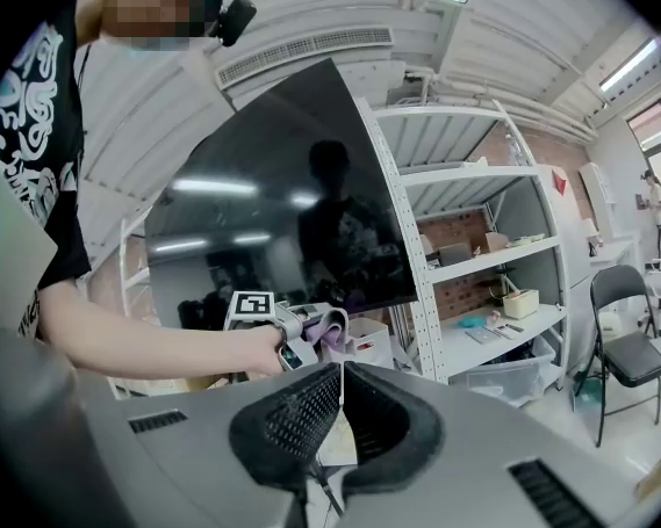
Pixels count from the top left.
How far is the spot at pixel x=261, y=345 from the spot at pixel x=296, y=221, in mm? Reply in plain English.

The estimated distance from the spot at pixel x=296, y=221 to the spot at pixel x=261, y=345 is 283 mm.

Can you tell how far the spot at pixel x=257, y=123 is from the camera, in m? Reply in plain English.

Seen from the camera, the spot at pixel x=257, y=123 lies at a depth of 0.436 m.

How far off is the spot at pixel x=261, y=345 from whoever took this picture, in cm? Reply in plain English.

From the viewpoint of this photo, the spot at pixel x=261, y=345 is 22.2 cm away.

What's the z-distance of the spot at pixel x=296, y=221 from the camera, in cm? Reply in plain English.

Relative to the camera, the spot at pixel x=296, y=221 sits at a depth of 40.7 cm.

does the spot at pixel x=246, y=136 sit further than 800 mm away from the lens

no

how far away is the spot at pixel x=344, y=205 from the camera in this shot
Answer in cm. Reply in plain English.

Along the camera's viewing axis, the spot at pixel x=344, y=205 is 36.5 cm out.

